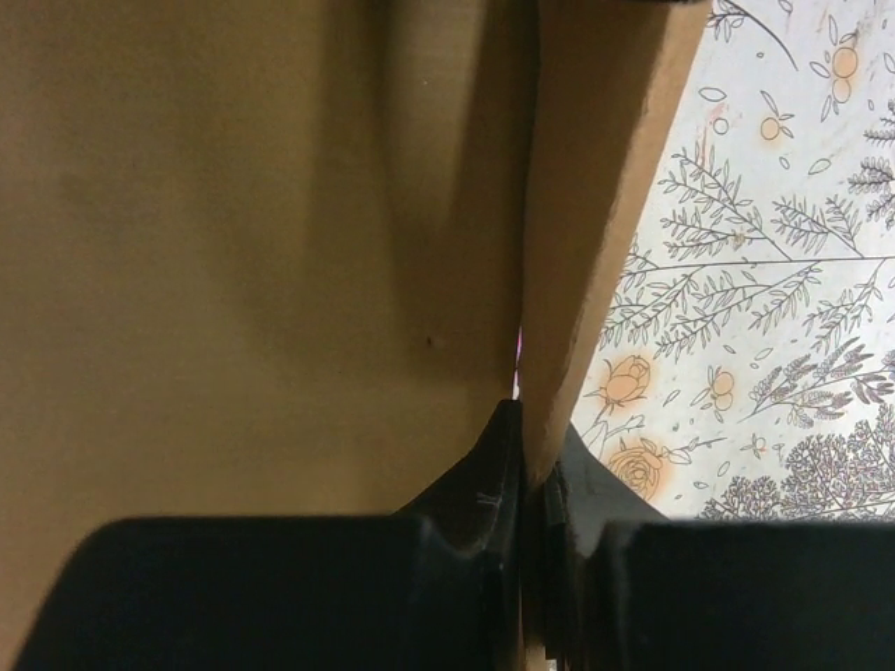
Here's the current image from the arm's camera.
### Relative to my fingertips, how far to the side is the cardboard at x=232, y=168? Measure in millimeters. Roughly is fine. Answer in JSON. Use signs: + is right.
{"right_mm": -73}

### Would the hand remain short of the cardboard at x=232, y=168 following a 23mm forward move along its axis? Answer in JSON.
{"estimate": true}

